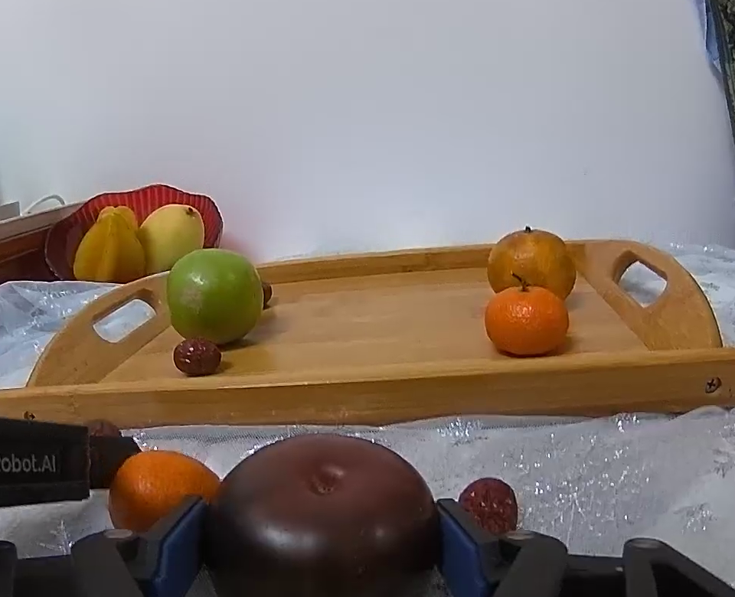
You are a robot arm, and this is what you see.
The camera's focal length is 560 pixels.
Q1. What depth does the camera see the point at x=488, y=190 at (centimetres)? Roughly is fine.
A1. 75 centimetres

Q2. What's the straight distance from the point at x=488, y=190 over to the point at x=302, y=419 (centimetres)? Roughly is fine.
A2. 58 centimetres

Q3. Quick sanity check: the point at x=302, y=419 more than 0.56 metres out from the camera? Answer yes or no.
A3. no

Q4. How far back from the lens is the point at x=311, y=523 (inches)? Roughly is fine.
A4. 4 inches

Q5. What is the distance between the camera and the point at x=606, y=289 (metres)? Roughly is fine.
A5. 0.35 metres

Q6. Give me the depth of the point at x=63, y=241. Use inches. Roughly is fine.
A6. 25 inches

